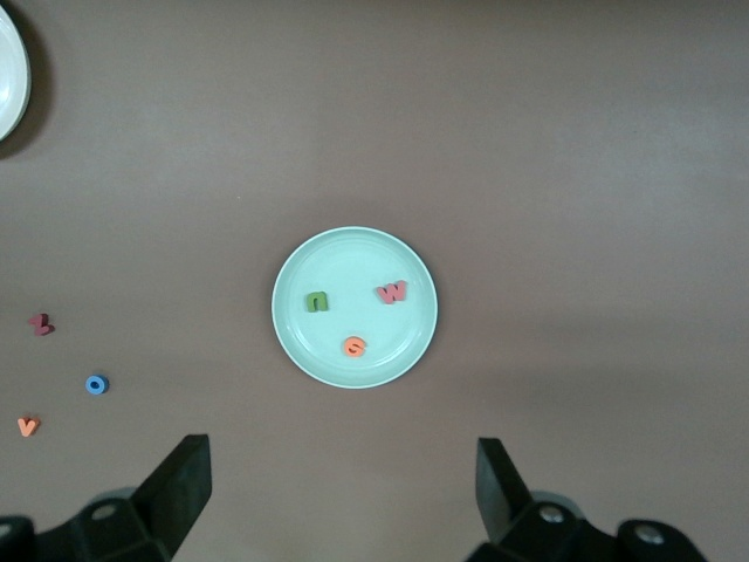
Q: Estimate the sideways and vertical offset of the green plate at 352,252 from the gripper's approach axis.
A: left: 1.5 centimetres and up: 5.1 centimetres
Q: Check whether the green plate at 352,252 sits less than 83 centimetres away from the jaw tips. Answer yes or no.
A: yes
